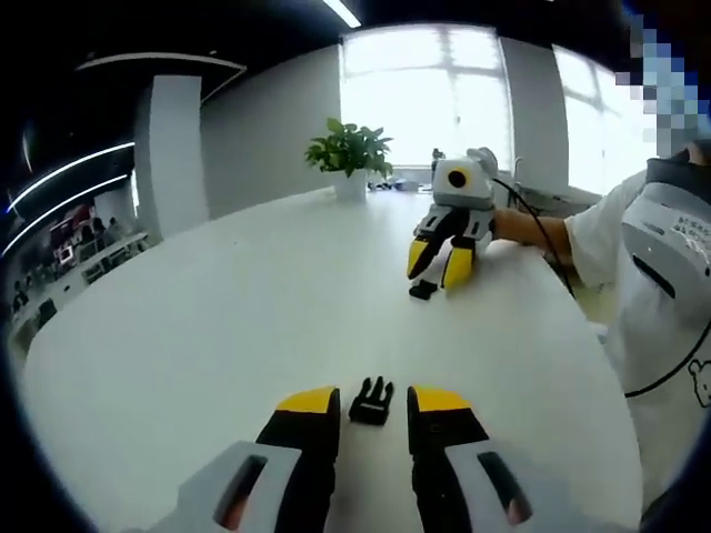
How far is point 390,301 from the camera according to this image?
235mm

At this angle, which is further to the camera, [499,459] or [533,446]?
[533,446]

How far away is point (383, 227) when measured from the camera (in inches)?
19.90

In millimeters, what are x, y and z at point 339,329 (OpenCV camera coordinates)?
(-24, 42, 200)

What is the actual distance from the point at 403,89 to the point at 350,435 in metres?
2.619

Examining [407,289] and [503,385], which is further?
[407,289]

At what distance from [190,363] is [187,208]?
297.5cm

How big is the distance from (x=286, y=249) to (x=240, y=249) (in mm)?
119

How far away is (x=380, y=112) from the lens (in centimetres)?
196.1

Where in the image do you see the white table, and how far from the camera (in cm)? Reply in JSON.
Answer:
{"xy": [222, 310], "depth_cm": 23.2}

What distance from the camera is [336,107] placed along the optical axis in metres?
2.013

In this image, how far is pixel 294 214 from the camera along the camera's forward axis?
730mm

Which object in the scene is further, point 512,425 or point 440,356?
point 440,356

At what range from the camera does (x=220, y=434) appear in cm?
10.2

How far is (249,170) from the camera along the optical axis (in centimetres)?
270.1

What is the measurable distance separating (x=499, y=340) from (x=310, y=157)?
1048mm

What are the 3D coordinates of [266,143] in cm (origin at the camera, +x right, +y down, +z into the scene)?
(-128.9, -175.3, 244.7)

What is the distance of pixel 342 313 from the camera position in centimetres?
22.1
